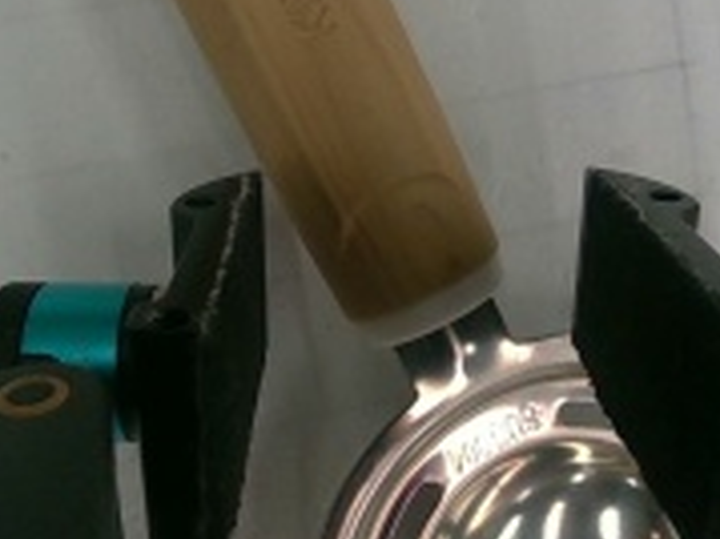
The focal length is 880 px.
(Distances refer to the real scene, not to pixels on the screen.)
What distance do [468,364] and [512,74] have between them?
4.6 centimetres

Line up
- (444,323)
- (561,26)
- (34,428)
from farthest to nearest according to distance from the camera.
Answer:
1. (561,26)
2. (444,323)
3. (34,428)

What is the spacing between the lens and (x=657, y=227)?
80mm

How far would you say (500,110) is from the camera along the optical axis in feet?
0.399

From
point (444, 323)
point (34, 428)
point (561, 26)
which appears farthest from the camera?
point (561, 26)

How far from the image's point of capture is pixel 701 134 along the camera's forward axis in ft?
0.426

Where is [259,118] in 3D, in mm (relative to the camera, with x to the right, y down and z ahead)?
(-11, -17, 98)

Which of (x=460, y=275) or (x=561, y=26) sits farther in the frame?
(x=561, y=26)

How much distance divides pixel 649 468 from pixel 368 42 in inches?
2.08

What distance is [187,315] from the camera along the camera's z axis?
71mm

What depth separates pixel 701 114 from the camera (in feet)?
0.425

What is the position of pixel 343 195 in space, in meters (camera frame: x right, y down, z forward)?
(-0.002, -0.009, 0.099)

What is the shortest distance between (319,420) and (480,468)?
0.029m

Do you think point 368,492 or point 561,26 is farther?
point 561,26

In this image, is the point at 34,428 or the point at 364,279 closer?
the point at 34,428

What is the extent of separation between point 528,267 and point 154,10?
0.063 meters

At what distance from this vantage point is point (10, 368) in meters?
0.069

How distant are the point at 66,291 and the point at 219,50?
0.034 meters

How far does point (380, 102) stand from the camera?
0.320 feet

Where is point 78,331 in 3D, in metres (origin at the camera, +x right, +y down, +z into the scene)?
(-0.024, 0.005, 0.074)

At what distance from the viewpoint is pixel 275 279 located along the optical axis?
11.4cm

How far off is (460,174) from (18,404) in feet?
0.187

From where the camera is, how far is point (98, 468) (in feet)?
0.195
